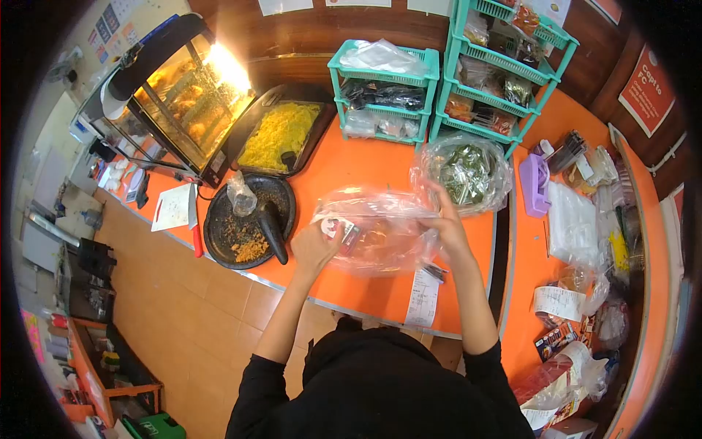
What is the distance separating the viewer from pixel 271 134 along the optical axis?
0.766 metres

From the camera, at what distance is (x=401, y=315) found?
23.27 inches

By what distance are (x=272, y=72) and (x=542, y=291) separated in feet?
4.122

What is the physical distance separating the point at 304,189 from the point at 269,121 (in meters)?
0.351

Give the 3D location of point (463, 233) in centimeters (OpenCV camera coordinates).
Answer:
(18.0, 1.1, 34.5)

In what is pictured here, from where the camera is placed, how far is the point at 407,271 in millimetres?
624

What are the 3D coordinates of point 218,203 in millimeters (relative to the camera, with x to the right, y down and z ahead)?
(-483, -85, 687)

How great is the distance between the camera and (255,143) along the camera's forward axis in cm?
76.3

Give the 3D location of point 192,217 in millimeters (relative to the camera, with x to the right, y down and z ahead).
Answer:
(-667, -40, 745)

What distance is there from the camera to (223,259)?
61.5cm

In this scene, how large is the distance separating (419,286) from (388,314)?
12.0 centimetres

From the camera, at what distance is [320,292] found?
62.0 cm

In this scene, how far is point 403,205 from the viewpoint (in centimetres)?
39.7

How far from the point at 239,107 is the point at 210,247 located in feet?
1.971

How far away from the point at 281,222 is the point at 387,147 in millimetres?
463

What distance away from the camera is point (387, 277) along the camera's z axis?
0.626m

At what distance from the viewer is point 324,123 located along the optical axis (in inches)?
32.09
